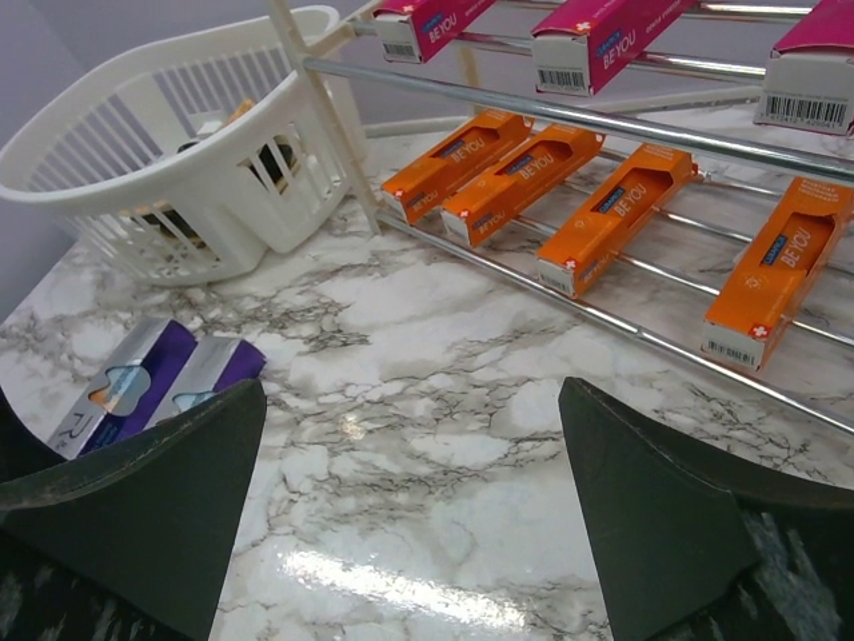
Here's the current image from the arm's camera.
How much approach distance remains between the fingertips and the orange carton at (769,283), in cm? 14.3 cm from the fingertips.
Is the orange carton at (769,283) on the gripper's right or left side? Right.
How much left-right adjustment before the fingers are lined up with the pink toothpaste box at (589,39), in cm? Around 8.1 cm right.
